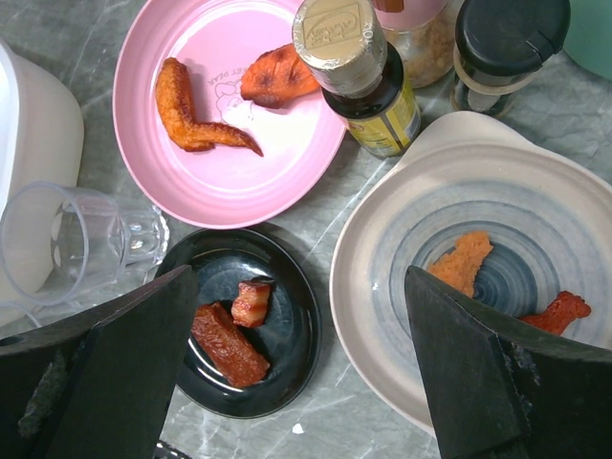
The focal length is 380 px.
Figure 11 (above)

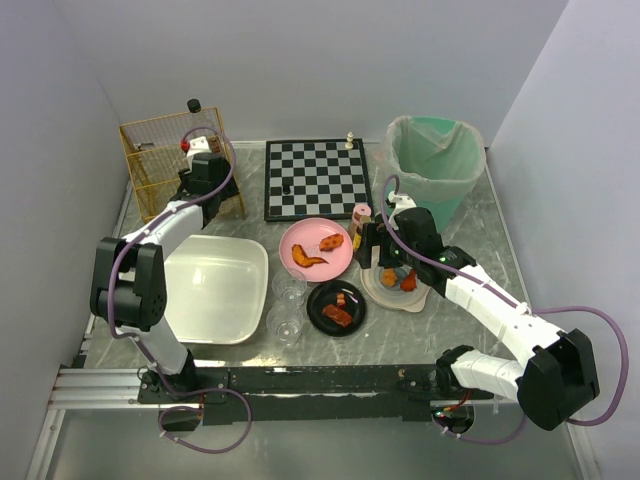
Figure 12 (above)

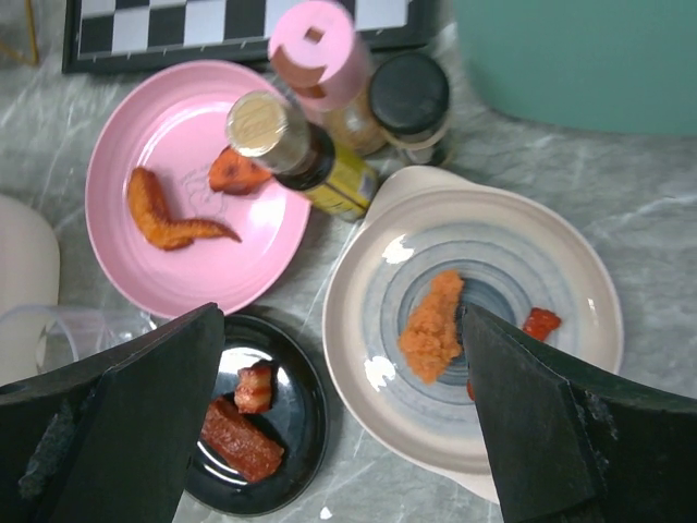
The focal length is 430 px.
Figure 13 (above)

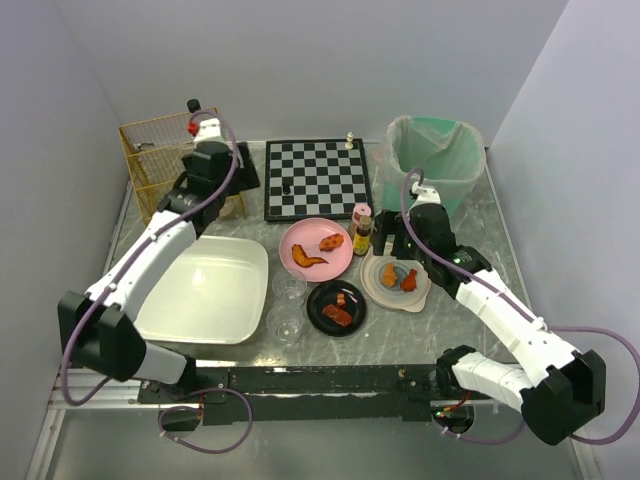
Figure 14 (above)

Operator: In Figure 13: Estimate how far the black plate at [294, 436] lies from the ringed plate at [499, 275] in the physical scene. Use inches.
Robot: 7.5 in
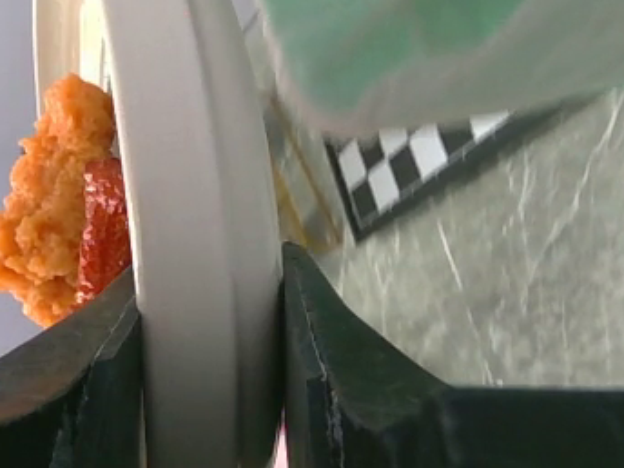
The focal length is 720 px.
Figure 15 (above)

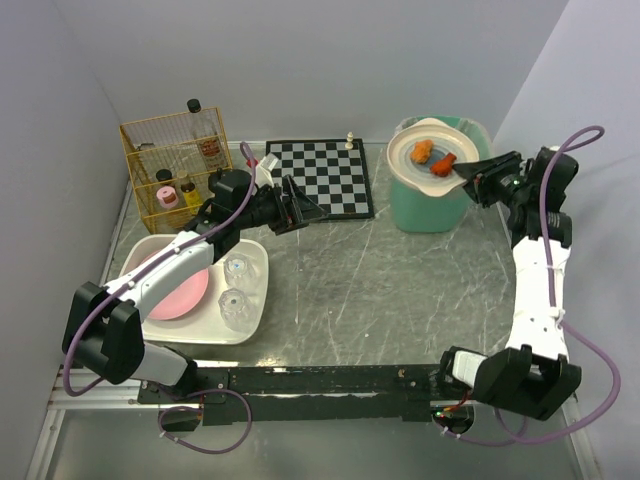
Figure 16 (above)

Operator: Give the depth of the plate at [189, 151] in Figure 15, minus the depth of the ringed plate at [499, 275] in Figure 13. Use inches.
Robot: -7.0 in
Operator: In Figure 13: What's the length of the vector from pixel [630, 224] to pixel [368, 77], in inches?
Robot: 7.5 in
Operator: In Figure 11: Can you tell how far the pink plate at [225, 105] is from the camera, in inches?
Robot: 11.7 in
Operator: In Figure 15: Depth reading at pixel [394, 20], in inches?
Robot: 10.8 in
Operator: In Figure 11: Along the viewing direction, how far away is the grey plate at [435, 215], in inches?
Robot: 9.7 in
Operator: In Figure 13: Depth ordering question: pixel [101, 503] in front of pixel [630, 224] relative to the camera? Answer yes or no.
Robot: yes
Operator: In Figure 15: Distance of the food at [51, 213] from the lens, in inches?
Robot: 7.5 in
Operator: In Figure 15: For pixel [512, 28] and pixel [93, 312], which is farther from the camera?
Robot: pixel [512, 28]
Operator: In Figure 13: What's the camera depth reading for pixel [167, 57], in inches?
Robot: 13.6 in
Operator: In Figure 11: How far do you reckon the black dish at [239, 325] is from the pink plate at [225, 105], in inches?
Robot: 6.9 in
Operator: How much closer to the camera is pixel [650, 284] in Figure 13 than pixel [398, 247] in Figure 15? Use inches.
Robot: 15.7 in
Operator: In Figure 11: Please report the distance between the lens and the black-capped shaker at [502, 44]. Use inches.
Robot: 5.8 in
